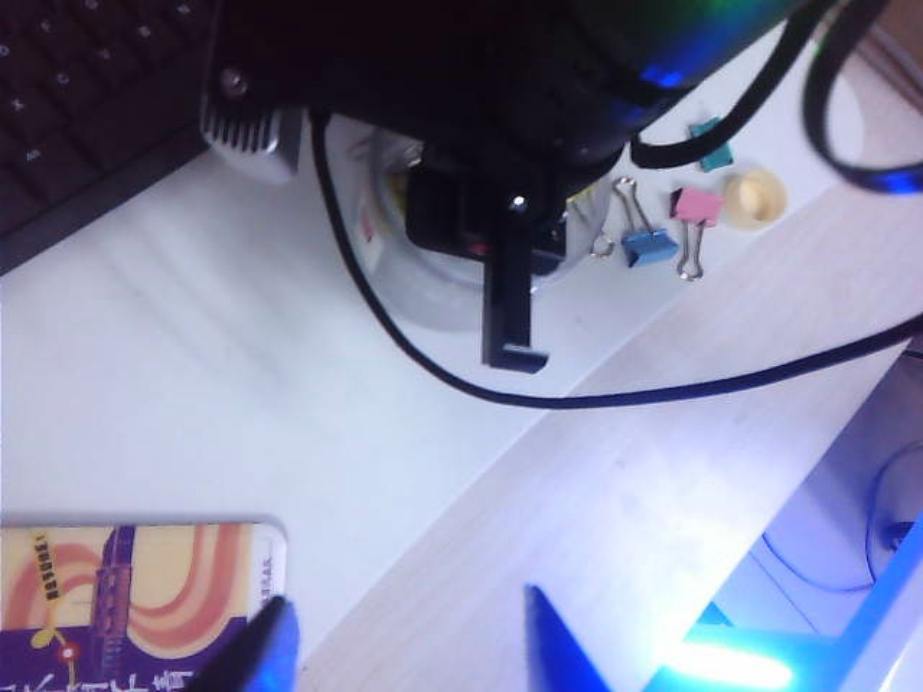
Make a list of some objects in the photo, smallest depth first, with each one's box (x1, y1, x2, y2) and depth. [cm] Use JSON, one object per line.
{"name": "black keyboard", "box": [0, 0, 213, 275], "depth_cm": 26.2}
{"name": "blue binder clip", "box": [613, 177, 678, 267], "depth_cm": 34.4}
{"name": "pink binder clip", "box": [671, 187, 724, 281], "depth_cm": 36.0}
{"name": "beige tape roll", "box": [724, 169, 787, 229], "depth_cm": 37.7}

